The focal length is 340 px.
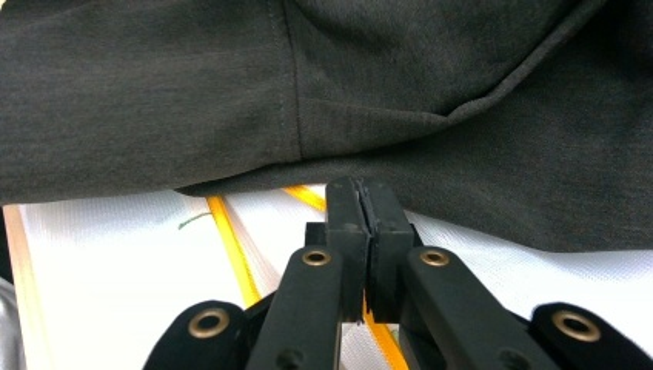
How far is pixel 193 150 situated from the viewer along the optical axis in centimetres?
13.6

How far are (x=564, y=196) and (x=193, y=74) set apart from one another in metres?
0.164

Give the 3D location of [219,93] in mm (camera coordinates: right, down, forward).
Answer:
(-45, -39, 143)

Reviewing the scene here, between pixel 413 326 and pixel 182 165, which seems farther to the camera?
pixel 182 165

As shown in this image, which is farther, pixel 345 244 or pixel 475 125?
pixel 475 125

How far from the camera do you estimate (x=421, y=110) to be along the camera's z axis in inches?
5.57

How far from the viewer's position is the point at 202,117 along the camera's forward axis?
5.32 inches

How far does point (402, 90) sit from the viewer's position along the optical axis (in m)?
0.142

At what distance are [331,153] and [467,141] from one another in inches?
2.54

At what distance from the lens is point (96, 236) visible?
15.9cm

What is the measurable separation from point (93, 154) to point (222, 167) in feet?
0.157

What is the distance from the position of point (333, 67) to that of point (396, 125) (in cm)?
4.0

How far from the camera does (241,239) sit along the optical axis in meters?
0.148

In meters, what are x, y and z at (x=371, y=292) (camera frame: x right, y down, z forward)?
(0.011, 0.027, 0.084)

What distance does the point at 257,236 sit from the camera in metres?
0.149

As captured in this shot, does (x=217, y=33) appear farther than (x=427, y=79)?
Yes

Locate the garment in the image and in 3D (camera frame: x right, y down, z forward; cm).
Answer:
(385, 93), at (2.6, -3.9, 14.4)

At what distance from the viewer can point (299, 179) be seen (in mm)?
157
